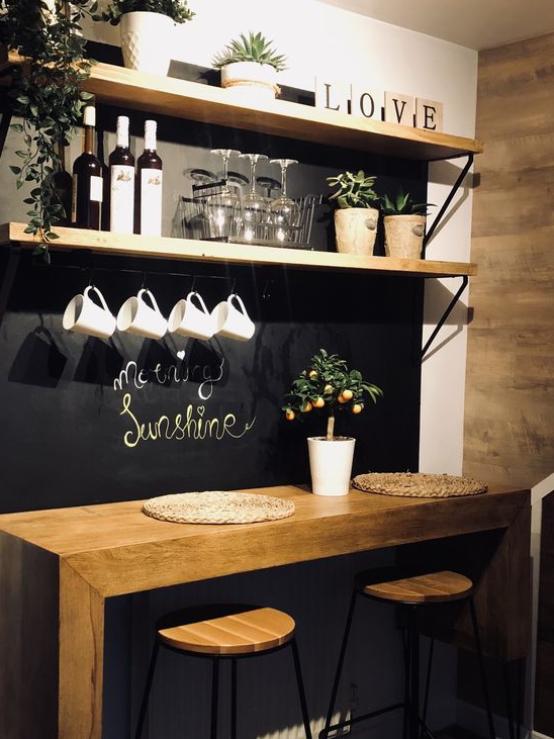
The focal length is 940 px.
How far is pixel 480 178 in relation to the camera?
3397 mm

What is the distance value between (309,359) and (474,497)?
0.67 m

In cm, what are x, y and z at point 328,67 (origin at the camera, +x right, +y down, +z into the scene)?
(16, -94, 299)

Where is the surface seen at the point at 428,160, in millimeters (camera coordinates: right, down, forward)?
(514, -709, 3239)

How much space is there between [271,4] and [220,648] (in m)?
1.87

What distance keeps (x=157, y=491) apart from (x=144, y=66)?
1.12m

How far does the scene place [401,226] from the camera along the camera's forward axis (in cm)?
296

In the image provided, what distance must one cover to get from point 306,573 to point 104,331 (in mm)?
1100

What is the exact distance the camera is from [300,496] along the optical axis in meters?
2.75

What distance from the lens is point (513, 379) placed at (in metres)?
3.30

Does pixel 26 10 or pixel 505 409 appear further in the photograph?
pixel 505 409

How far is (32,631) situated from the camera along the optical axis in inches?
80.1

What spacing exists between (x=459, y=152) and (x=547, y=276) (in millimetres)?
510

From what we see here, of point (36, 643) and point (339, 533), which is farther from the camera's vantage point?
point (339, 533)

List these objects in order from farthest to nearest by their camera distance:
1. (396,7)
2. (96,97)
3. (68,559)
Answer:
(396,7)
(96,97)
(68,559)

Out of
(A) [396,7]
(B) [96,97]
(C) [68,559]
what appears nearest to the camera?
(C) [68,559]

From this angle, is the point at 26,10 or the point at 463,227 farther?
the point at 463,227

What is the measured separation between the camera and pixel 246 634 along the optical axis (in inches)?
88.3

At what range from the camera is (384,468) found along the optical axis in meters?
3.22

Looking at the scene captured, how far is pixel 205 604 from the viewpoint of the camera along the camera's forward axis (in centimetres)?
267

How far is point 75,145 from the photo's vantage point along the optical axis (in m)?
2.45

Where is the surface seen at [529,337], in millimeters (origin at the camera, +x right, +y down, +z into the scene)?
(869, -111, 3246)

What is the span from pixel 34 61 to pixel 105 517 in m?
1.08
